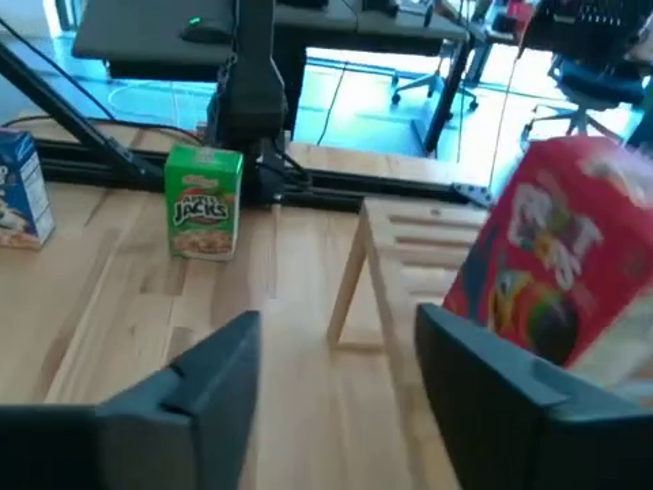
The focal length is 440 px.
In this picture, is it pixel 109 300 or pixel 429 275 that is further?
pixel 109 300

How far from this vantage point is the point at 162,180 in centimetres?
57.1

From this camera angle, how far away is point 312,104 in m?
3.048

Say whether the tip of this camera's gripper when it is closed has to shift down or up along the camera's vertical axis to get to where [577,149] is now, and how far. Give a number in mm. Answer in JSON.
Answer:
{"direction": "up", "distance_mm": 56}

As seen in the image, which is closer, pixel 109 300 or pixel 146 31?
pixel 109 300

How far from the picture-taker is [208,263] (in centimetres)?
50.0

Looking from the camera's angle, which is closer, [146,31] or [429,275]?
[429,275]

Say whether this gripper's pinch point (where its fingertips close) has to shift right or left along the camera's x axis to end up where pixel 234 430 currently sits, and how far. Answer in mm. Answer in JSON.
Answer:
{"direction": "left", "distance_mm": 20}

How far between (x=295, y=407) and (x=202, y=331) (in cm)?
11.9

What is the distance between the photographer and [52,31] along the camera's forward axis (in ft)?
10.285

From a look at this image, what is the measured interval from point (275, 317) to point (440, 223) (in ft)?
0.672

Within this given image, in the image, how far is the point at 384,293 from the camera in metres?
0.277

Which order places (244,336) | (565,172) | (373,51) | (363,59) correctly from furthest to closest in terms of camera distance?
(363,59) > (373,51) > (565,172) > (244,336)

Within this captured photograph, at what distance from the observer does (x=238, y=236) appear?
0.545 metres

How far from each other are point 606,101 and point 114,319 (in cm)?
349.7

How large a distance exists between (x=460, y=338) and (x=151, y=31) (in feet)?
3.086

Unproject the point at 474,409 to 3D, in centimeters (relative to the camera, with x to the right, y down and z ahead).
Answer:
(2.6, 2.9, 7.8)

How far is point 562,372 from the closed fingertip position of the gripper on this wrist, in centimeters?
5.0

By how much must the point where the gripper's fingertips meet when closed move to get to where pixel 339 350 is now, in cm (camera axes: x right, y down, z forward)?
(0.9, 8.8, 33.5)

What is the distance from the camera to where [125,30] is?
0.818m

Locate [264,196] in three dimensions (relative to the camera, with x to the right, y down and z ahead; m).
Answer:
(-0.083, -0.064, 0.585)

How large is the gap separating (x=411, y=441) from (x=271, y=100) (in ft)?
1.343

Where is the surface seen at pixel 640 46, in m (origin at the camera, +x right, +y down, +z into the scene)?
(1.495, -0.947, 2.186)

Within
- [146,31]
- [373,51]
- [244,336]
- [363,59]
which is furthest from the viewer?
[363,59]

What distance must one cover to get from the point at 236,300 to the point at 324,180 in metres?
0.257

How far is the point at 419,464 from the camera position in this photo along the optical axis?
20.0cm

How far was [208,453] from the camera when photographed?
0.065 meters
